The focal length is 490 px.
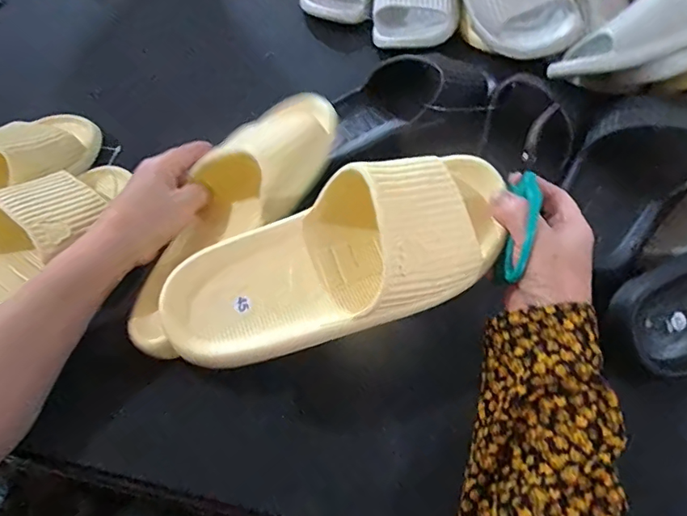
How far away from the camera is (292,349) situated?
1.100ft

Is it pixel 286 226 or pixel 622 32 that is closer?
pixel 286 226

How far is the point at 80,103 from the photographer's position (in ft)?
2.59

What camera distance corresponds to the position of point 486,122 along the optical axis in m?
0.52

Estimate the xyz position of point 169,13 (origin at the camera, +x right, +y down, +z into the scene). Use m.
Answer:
(-0.270, -0.379, 0.763)

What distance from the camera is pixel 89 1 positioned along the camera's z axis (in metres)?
0.74

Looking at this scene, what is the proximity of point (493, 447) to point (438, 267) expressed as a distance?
0.12 m

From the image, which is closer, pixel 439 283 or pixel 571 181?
pixel 439 283

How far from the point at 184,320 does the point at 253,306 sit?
0.150ft

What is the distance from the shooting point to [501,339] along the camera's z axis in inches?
13.88

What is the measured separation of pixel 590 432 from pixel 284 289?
21.7cm

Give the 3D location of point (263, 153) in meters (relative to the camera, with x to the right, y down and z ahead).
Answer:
(-0.063, -0.082, 0.384)

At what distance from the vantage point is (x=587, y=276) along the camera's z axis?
0.35 metres

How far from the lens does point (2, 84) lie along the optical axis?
0.70 metres

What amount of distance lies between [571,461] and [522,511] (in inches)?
1.81

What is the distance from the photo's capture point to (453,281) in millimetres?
345

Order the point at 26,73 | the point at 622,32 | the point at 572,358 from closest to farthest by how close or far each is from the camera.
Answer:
the point at 572,358 → the point at 622,32 → the point at 26,73

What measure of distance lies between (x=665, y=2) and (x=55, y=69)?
0.81 m

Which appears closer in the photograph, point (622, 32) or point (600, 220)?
point (600, 220)

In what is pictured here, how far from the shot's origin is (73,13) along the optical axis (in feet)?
2.41

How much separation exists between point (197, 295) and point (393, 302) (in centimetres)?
13.2

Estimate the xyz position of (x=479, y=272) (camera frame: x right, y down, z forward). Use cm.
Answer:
(10.0, 1.0, 36.1)

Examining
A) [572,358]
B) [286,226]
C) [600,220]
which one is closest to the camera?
[572,358]
